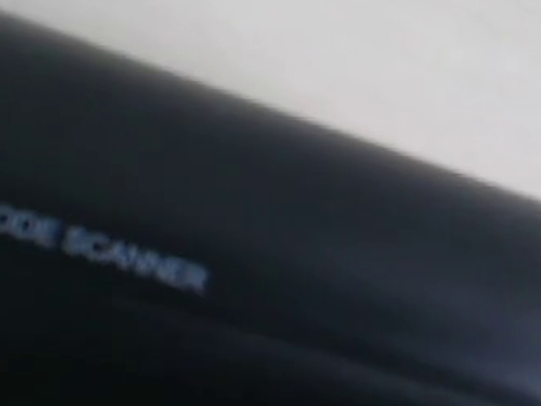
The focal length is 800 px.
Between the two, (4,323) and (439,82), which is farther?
(439,82)

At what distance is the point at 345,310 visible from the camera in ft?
0.225

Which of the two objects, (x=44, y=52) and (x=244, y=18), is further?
(x=244, y=18)

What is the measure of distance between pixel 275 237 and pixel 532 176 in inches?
3.72

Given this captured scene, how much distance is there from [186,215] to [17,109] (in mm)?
15

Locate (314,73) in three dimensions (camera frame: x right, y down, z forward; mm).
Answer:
(8, -23, 140)

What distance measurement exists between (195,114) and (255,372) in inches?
0.89

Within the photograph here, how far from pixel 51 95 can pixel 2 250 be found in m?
0.013

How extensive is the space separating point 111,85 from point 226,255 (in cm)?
1.7

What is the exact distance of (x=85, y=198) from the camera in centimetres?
6.2

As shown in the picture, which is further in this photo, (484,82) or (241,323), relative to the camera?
(484,82)

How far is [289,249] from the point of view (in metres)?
0.068

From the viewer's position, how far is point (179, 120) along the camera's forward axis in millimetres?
67

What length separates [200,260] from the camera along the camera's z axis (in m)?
0.066

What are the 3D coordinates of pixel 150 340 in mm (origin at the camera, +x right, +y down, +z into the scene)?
(-10, 11, 66)

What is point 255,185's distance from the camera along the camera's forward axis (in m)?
0.067

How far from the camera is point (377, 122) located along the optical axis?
142mm

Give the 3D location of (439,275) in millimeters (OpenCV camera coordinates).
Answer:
(15, 6, 71)

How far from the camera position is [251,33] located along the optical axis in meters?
0.137

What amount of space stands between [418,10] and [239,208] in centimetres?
9.2

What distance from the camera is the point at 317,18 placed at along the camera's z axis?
0.461 ft
